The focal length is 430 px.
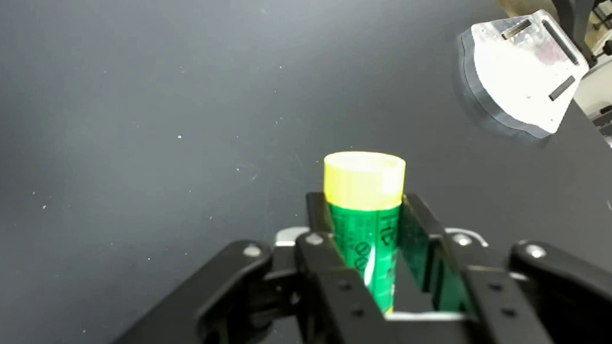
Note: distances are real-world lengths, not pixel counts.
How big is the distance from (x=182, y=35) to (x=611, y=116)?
204.7cm

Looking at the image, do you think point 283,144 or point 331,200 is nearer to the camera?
point 331,200

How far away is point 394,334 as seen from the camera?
0.079 meters

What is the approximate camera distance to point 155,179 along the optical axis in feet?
1.151

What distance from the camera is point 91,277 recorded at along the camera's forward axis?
0.303 metres

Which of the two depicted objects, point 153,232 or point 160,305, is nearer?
point 160,305

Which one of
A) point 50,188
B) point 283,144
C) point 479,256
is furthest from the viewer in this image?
point 283,144

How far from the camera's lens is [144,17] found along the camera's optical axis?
1.323 ft

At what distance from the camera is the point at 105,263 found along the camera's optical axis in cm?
31.1

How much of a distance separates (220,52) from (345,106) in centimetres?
14.8

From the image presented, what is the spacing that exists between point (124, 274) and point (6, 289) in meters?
0.074

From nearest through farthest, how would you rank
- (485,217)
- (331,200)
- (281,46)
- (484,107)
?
1. (331,200)
2. (281,46)
3. (485,217)
4. (484,107)

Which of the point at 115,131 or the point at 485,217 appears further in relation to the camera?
the point at 485,217

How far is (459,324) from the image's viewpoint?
0.314 ft

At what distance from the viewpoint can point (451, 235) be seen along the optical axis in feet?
0.431

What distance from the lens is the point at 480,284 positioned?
0.099 metres

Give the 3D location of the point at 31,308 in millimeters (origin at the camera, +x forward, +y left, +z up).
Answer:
(280, 185, -92)

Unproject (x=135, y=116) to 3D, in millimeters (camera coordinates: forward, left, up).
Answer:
(363, 147, 47)

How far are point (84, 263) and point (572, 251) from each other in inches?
22.50

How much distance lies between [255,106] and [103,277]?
20.8 centimetres

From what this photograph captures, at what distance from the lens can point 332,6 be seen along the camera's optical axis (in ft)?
1.742

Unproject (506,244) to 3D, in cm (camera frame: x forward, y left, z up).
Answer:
(51.8, -23.7, -8.6)

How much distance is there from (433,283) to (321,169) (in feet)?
0.985
